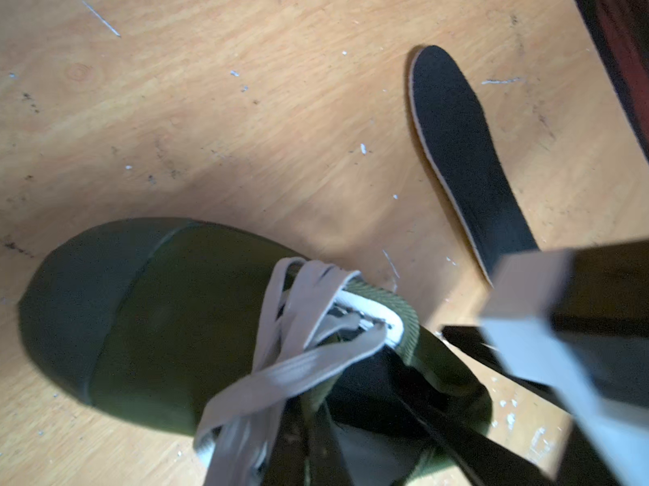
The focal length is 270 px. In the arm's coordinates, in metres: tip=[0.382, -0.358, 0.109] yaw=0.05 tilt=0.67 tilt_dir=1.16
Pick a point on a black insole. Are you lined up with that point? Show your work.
Black insole: pixel (462, 154)
Spot straight below the gripper: (251, 342)
Offset right in the image ≈ 0.185 m
Offset up in the image ≈ 0.145 m
Image right, in the arm's axes = (cos(yaw), sin(yaw)) = (cos(0.05), sin(0.05)) = (0.999, 0.050)
Image up, in the arm's axes = (-sin(yaw), cos(yaw)) = (-0.050, 0.999)
Move = offset right × image right + offset up × image up = 0.185 × (0.999, 0.050) + 0.145 × (-0.050, 0.999) = (0.178, 0.154) m
Target = tip + move = (0.382, -0.358) + (0.178, 0.154) = (0.560, -0.204) m
Distance to move = √(0.178² + 0.154²) = 0.235 m
Lined up (within 0.02 m)? 0.235 ≥ 0.02, so no
